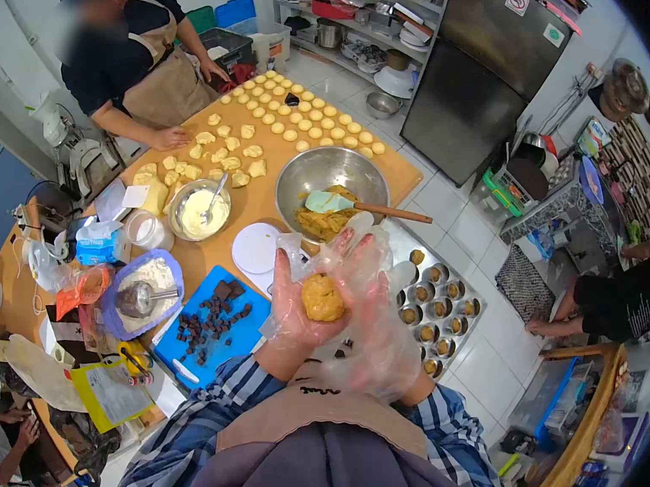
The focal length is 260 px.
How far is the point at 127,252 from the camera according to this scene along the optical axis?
0.587 meters

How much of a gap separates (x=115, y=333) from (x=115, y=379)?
0.124m

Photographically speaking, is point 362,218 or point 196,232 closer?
point 362,218

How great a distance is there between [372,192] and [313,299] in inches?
17.10

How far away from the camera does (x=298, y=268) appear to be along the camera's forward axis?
32.3 centimetres

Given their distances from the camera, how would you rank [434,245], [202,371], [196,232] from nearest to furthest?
[202,371] → [196,232] → [434,245]

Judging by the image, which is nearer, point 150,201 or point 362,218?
point 362,218

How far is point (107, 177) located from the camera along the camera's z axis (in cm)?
134.3

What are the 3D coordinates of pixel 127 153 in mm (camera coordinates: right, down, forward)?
(-1398, -666, 1401)

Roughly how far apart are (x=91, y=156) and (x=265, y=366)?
2268 mm

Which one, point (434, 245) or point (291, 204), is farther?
point (434, 245)

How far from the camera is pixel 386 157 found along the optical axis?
73.9cm

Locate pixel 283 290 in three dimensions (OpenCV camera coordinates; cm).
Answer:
(-5.0, 5.6, 30.8)

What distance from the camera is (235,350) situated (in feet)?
1.777

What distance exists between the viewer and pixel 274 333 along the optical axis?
29.1 centimetres

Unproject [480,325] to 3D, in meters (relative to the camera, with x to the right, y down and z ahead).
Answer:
(0.938, 0.479, 1.306)

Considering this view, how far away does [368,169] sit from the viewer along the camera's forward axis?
642 mm

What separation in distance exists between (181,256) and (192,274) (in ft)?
0.201

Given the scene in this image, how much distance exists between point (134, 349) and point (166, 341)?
10.2cm

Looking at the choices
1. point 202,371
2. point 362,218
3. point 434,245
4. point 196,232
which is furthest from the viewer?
point 434,245

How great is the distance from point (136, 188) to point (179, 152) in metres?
0.180

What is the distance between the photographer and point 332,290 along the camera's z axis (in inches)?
11.22

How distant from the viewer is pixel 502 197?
131.9cm
